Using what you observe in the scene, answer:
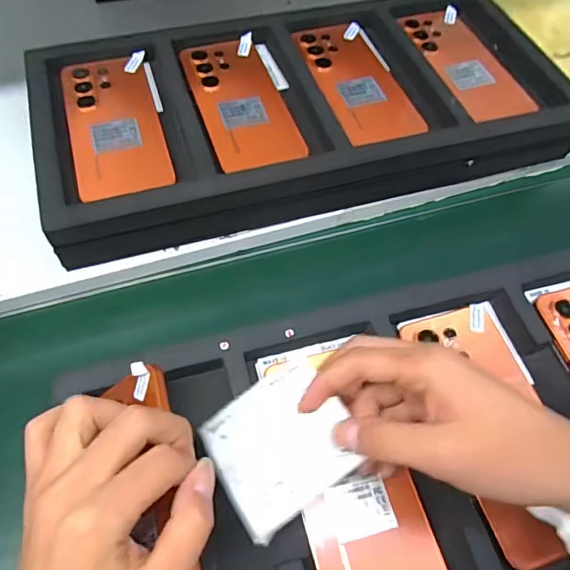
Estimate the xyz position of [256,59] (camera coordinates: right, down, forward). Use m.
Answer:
(-0.028, -0.224, 0.485)

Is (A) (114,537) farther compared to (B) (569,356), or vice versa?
(B) (569,356)

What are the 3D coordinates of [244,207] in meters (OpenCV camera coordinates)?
(-0.035, -0.066, 0.422)

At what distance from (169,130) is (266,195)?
0.10 meters

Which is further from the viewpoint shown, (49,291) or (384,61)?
(384,61)

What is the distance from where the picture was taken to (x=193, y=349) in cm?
36.4

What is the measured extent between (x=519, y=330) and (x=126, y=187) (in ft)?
1.08

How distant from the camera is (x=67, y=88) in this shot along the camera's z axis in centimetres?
43.6

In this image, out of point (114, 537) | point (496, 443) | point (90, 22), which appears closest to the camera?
point (114, 537)

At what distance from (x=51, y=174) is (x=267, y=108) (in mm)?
195

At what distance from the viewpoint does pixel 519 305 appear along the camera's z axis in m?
0.41

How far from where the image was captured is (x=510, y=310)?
1.346ft

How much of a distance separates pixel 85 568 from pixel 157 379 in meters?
0.11

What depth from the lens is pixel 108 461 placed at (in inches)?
9.75

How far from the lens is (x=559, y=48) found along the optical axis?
622 millimetres

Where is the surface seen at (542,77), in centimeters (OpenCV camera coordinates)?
(24.9, -20.2, 49.1)

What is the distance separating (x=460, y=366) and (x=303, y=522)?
14.5cm

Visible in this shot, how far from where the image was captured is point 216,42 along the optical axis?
0.49 m

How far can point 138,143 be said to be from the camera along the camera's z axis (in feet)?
1.35

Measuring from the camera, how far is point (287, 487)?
0.30 m

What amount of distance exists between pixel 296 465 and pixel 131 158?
26.9 centimetres

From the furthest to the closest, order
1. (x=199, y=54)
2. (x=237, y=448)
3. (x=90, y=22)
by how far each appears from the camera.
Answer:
(x=90, y=22) > (x=199, y=54) > (x=237, y=448)
